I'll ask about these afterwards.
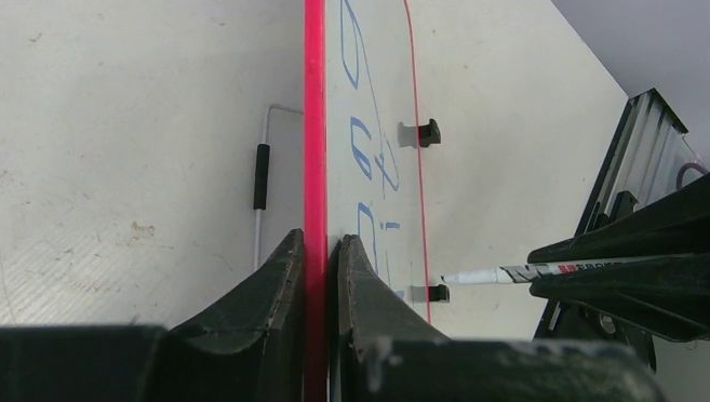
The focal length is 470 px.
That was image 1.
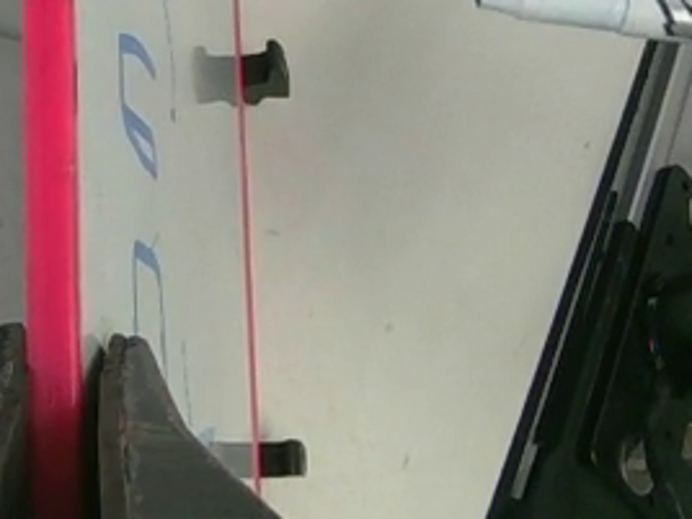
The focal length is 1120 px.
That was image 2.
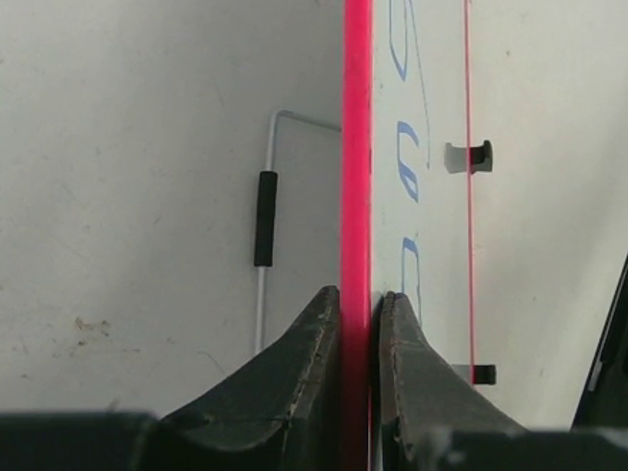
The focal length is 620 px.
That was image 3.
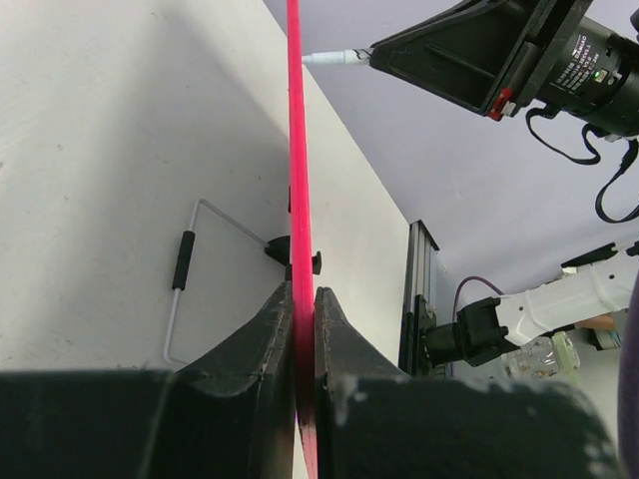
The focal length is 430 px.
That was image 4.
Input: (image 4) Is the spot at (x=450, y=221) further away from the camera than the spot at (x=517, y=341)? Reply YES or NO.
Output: YES.
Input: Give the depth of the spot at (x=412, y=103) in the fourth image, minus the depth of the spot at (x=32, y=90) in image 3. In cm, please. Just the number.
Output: 47.9
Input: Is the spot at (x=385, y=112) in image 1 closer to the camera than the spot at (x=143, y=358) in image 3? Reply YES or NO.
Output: YES.
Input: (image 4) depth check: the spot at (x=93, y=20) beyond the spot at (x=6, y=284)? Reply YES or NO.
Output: YES.
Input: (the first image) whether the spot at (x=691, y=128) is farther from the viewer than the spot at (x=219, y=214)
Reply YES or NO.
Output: YES.
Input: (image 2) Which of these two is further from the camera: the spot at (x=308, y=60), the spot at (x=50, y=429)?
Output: spot at (x=308, y=60)
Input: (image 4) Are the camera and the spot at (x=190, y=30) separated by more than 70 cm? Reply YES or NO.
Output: NO.
